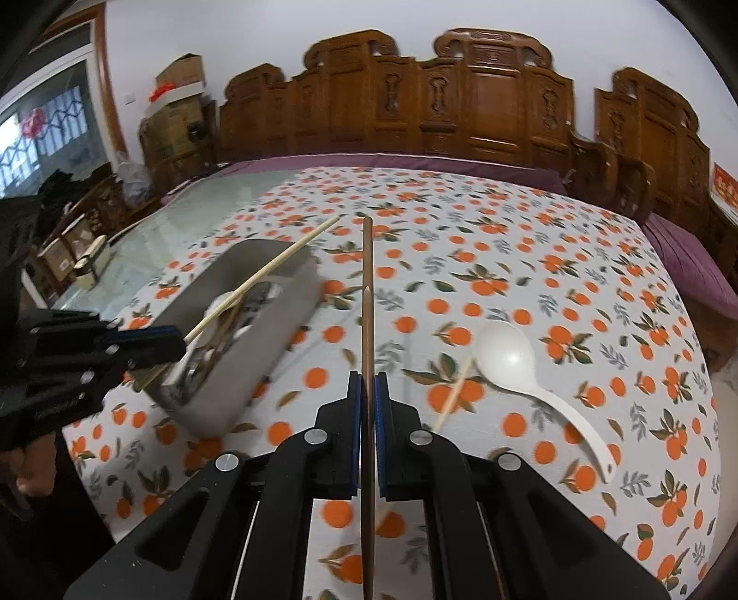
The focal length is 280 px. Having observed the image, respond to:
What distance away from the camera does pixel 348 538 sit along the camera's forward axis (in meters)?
0.139

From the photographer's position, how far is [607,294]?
0.854 feet

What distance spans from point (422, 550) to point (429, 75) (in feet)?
4.720

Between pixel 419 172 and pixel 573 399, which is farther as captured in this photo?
pixel 419 172

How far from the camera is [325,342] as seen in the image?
0.854 ft

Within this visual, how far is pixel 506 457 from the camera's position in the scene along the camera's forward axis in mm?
67

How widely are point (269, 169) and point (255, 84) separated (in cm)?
73.6

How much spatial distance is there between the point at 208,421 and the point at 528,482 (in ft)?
0.680

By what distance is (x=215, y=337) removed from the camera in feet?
0.826

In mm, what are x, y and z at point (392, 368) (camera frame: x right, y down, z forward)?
(21, 47, 233)

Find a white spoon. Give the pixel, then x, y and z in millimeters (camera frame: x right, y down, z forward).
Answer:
(512, 356), at (119, 36, 210)

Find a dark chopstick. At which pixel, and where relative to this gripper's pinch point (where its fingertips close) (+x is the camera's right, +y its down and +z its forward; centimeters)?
(367,296), offset (-0.1, -4.4, 1.4)

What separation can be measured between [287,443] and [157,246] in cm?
66.3

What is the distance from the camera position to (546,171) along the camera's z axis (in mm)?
880

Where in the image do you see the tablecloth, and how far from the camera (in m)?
(554,277), 0.291 m

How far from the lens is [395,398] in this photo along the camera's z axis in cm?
21.3

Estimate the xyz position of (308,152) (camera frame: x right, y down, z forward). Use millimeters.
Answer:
(-318, -865, 1348)

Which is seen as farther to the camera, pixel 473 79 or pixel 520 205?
pixel 473 79

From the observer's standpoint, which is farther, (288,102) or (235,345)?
(288,102)

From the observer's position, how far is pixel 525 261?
0.317 meters
